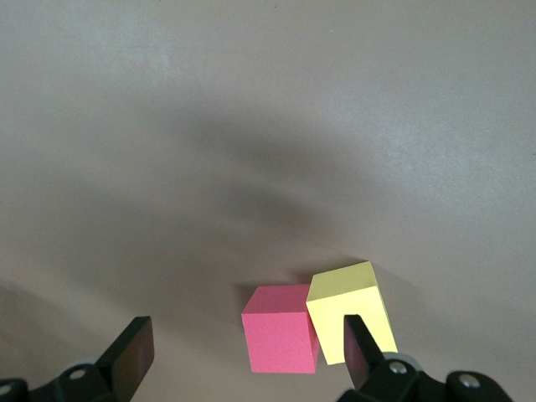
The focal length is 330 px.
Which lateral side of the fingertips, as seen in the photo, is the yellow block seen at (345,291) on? right
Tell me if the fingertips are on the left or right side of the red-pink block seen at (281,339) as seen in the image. left
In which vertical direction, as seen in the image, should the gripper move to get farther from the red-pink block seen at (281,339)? up
